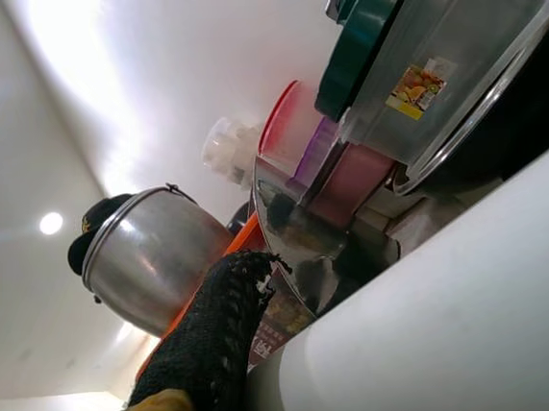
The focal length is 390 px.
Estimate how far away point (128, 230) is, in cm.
75.2
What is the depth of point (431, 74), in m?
0.479
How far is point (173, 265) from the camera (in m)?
0.743
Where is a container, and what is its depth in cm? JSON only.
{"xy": [152, 253], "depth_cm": 74.3}
